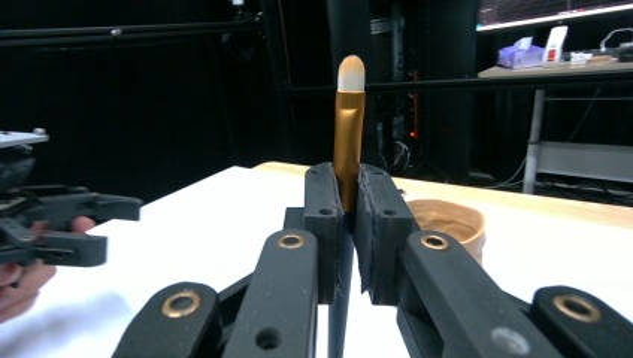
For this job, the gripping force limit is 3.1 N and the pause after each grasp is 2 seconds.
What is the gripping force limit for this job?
The gripping force limit is 3.1 N.
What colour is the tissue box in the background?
Purple
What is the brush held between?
The dark gripper's jaws
Along the viewing direction, how far away is point 193,111?
4.4 ft
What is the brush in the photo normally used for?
It is normally used for applying makeup.
Compute the depth of the gold-handled brush near 347,127 in camera coordinates.
0.3 ft
I need to know if point 485,139 is closer than 5 ft to the camera. Yes or no?
No
